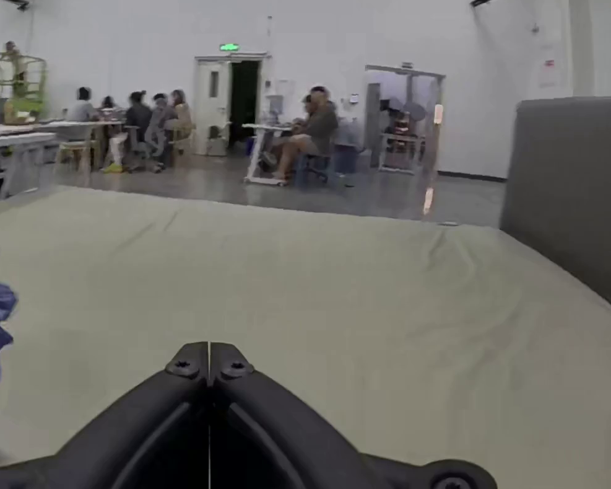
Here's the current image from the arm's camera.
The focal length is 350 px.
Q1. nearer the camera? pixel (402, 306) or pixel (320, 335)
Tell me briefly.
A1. Comparing pixel (402, 306) with pixel (320, 335), the nearer to the camera is pixel (320, 335).

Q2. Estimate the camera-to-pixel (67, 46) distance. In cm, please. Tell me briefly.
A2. Measured from the camera, pixel (67, 46) is 560.5 centimeters away.

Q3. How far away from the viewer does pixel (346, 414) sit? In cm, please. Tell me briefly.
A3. The distance between the lens and pixel (346, 414) is 41.0 centimeters.

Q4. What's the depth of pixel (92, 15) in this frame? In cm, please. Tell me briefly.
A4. Seen from the camera, pixel (92, 15) lies at a depth of 546.3 centimeters.

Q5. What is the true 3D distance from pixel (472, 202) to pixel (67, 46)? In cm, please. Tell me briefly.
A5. The vector from pixel (472, 202) to pixel (67, 46) has a length of 848.5 centimeters.

